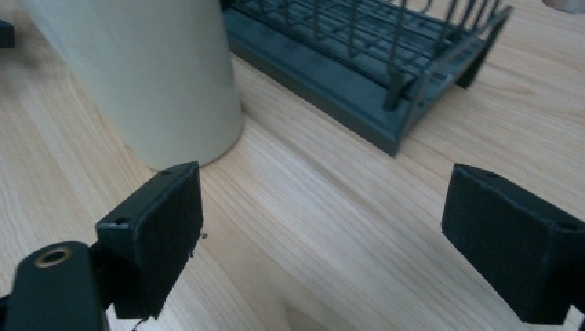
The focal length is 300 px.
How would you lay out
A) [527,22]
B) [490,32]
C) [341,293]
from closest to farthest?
1. [341,293]
2. [490,32]
3. [527,22]

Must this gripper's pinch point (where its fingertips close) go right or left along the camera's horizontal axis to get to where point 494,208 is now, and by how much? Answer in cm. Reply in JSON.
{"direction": "right", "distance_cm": 4.1}

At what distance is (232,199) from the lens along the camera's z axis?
0.570 feet

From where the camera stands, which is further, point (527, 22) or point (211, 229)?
point (527, 22)

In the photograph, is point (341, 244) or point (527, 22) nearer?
point (341, 244)

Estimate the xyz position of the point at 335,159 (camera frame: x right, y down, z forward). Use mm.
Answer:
(28, -4, 188)

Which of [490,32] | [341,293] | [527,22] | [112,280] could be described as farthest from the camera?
[527,22]

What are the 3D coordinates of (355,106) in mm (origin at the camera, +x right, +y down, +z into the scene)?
(41, -38, 195)

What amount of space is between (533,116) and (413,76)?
0.307 ft

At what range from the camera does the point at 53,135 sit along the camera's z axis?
213 millimetres

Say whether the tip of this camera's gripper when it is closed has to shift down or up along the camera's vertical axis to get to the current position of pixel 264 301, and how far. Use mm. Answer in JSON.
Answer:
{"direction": "down", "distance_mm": 57}

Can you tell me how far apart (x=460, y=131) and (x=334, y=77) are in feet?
0.300

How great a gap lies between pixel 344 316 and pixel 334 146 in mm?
100

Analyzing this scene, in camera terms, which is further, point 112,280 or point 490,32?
point 490,32

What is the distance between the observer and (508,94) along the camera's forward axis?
21.7 centimetres

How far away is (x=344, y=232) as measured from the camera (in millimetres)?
158

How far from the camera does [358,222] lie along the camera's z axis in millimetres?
161

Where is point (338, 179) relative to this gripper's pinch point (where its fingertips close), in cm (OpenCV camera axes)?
(1.9, 0.2, 6.6)

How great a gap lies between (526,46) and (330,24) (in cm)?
17.0

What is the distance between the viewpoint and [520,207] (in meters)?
0.067

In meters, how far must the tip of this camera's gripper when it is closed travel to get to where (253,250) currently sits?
0.063

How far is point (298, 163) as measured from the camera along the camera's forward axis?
18.7 cm

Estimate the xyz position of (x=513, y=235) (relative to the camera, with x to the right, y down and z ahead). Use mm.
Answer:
(51, 16, 68)

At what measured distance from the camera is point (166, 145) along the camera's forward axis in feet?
0.542

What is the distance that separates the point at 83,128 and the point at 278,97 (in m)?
0.143

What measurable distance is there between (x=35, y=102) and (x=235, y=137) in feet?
0.587

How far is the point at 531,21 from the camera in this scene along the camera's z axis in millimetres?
280
